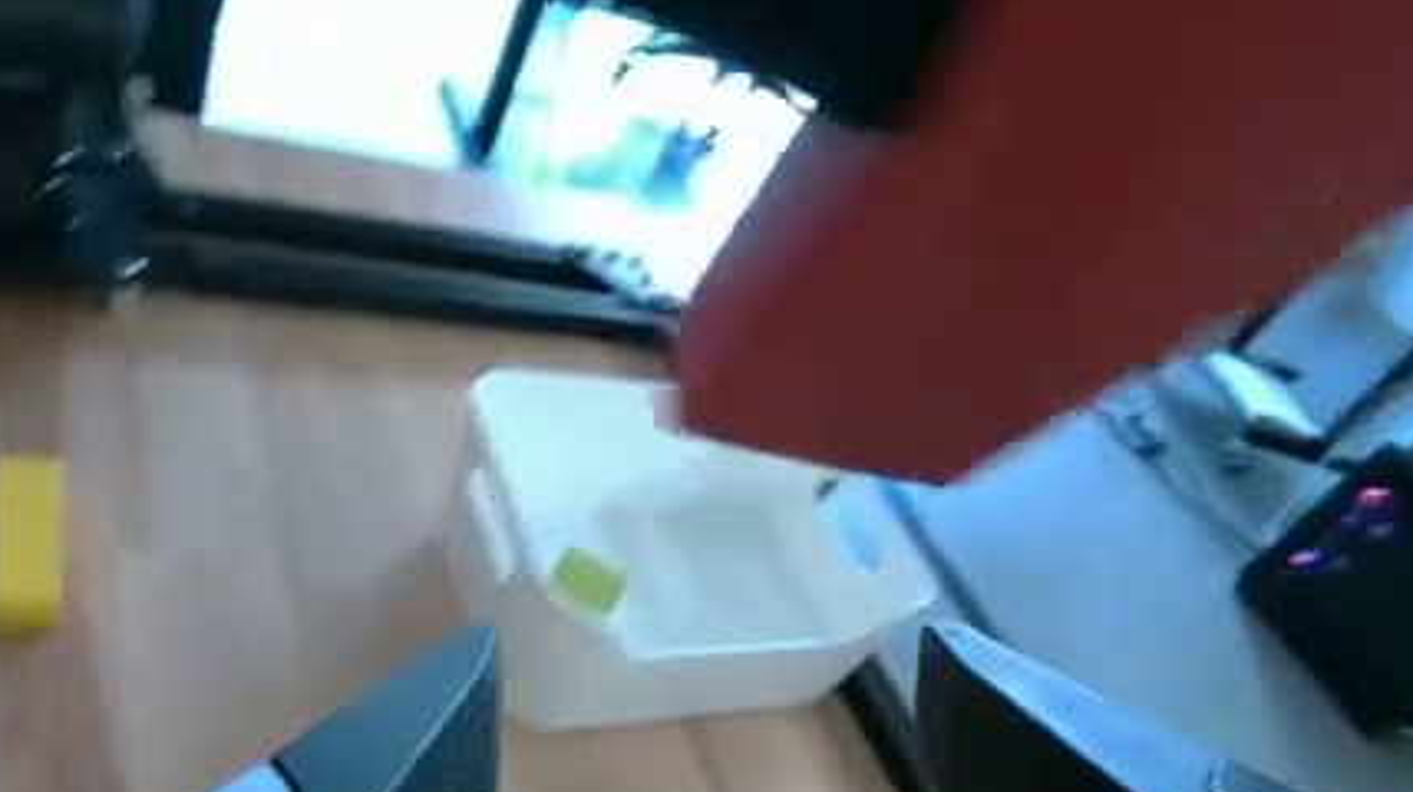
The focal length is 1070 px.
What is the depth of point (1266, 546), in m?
3.011
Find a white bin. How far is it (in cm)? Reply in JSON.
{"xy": [767, 598], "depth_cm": 55.2}
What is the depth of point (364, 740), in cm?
7.8
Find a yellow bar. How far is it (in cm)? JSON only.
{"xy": [24, 493], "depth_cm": 40.8}
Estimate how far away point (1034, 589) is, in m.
2.448
